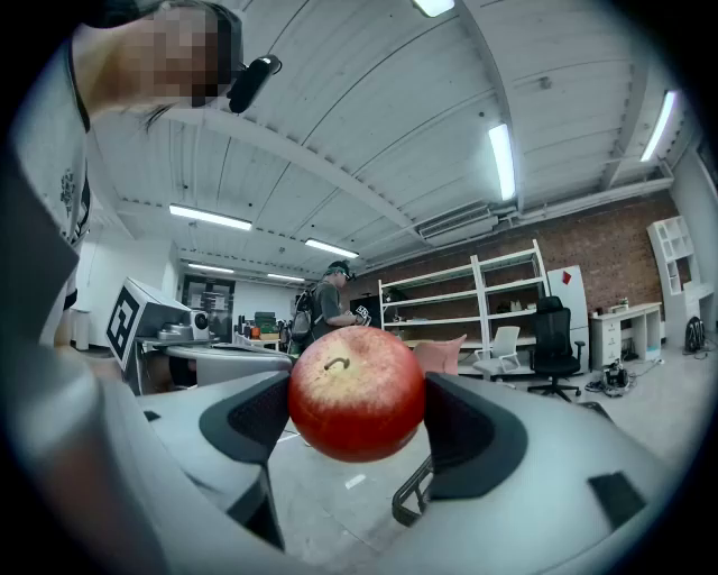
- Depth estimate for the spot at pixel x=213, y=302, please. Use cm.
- Around 413.4 centimeters.
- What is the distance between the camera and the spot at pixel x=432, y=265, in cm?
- Around 339.4 centimeters.
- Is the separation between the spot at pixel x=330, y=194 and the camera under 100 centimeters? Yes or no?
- No.
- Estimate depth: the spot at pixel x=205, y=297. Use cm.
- Around 399.5 centimeters.
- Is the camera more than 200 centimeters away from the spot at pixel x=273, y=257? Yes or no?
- Yes.
